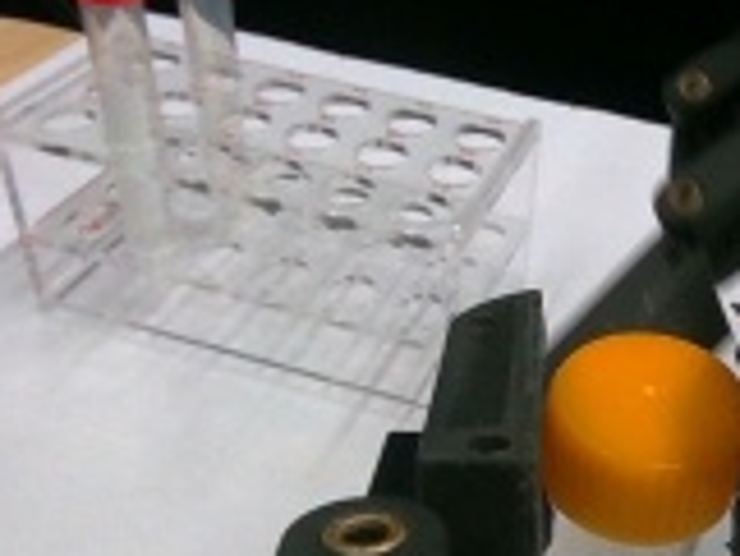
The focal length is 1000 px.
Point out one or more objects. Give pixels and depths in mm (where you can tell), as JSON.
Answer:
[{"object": "tube", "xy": [641, 434], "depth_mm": 85}, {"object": "clear rack", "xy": [268, 218]}]

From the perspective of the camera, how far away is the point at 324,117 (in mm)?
337

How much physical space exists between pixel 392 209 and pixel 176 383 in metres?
0.097

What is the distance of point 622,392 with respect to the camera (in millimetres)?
87

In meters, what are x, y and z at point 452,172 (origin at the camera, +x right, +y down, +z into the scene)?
(0.027, -0.033, 0.321)

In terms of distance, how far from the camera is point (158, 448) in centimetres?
31.8

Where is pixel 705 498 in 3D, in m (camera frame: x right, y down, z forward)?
(0.030, 0.020, 0.085)

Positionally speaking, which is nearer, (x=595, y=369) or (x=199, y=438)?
(x=595, y=369)

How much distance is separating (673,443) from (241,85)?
293mm

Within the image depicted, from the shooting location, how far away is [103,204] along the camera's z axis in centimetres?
35.5

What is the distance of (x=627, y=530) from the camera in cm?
8.6

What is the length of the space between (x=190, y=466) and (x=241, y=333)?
59 millimetres

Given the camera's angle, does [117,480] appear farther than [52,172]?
No

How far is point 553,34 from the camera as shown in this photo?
961mm

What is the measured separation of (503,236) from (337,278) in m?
0.061

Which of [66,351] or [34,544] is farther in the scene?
[66,351]

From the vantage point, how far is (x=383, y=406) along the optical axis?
12.93 inches

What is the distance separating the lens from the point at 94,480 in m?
0.307
